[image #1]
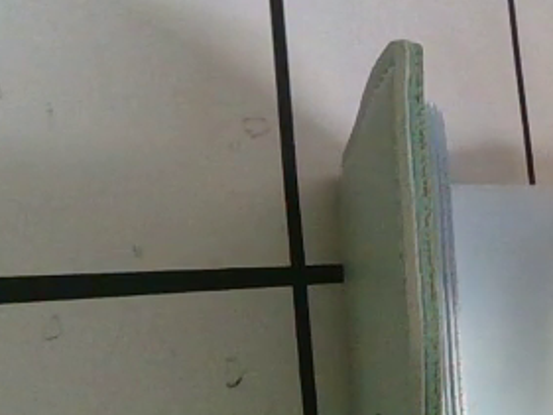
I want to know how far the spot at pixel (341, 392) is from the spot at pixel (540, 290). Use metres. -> The distance is about 0.072 m.
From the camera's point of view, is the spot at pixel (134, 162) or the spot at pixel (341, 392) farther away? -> The spot at pixel (341, 392), it's more distant.
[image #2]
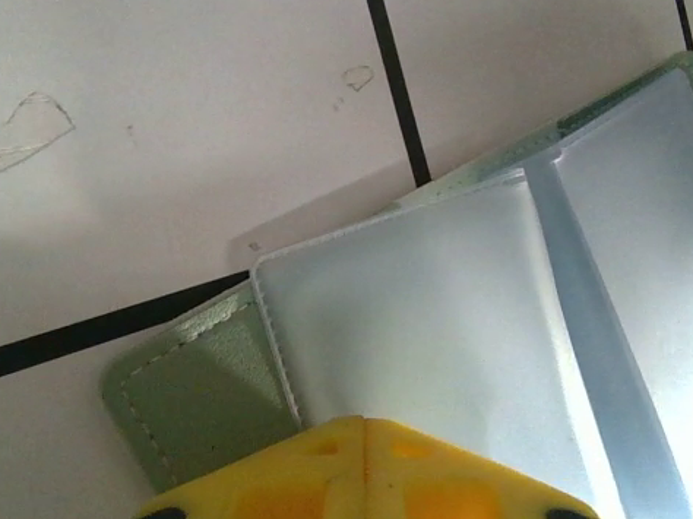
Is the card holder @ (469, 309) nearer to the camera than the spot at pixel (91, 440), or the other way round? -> The spot at pixel (91, 440) is closest.
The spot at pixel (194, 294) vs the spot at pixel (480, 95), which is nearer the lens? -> the spot at pixel (194, 294)
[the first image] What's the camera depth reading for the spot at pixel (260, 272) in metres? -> It's roughly 0.153 m from the lens.
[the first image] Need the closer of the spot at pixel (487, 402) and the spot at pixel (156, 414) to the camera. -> It's the spot at pixel (156, 414).
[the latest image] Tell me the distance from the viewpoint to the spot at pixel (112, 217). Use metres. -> Roughly 0.086 m from the viewpoint.
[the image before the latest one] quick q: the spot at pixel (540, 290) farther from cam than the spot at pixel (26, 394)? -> yep
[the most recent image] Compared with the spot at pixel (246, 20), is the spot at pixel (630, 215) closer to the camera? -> nope
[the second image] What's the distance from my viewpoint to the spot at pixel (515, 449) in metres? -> Approximately 0.110 m.
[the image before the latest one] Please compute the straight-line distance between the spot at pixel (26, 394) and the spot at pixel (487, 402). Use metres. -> Somewhere around 0.110 m.
